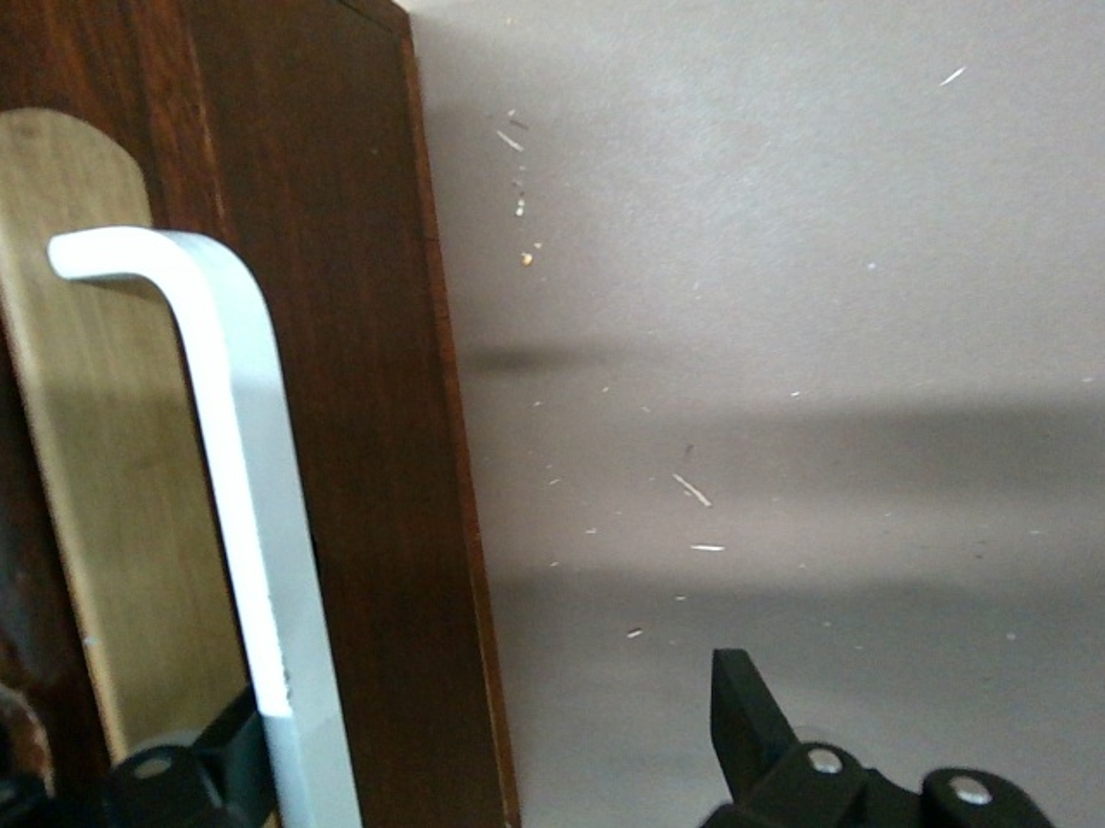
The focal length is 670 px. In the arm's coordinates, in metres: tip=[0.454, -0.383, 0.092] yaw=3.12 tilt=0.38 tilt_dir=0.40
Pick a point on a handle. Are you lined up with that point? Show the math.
Handle: at (242, 485)
Going straight down, the gripper lands at: (621, 523)
Error right in the image ≈ -0.028 m
Error up in the image ≈ 0.062 m
Image right, in the arm's axes = (cos(yaw), sin(yaw)) = (cos(3.12), sin(3.12)) = (-1.000, 0.022)
Image up, in the arm's axes = (-sin(yaw), cos(yaw)) = (-0.022, -1.000)
Move = error right × image right + error up × image up = -0.028 × (-1.000, 0.022) + 0.062 × (-0.022, -1.000) = (0.027, -0.063) m
New position = tip + move = (0.454, -0.383) + (0.027, -0.063) = (0.481, -0.446) m
Distance to move = √(0.027² + (-0.063)²) = 0.069 m
Lined up (within 0.02 m)? 0.069 ≥ 0.02, so no
